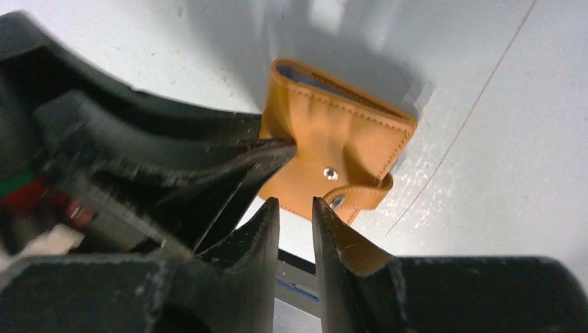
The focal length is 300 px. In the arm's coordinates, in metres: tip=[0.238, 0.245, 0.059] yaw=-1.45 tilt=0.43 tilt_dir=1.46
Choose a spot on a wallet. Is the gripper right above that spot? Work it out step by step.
Wallet: at (349, 131)
Where the gripper would land: (318, 161)
Offset right in the picture ≈ 0.015 m
Offset up in the picture ≈ 0.027 m
Picture right, in the arm's axes = (cos(yaw), sin(yaw)) = (cos(-1.45), sin(-1.45)) = (0.121, -0.993)
Picture up, in the arm's axes = (-sin(yaw), cos(yaw)) = (0.993, 0.121)
Move = offset right · picture right + offset up · picture up = 0.015 · (0.121, -0.993) + 0.027 · (0.993, 0.121) = (0.029, -0.012) m
Goal = tip + move = (0.238, 0.245) + (0.029, -0.012) = (0.267, 0.233) m
Distance to move = √(0.029² + (-0.012)²) = 0.031 m
Lined up (within 0.02 m)? 0.031 ≥ 0.02, so no
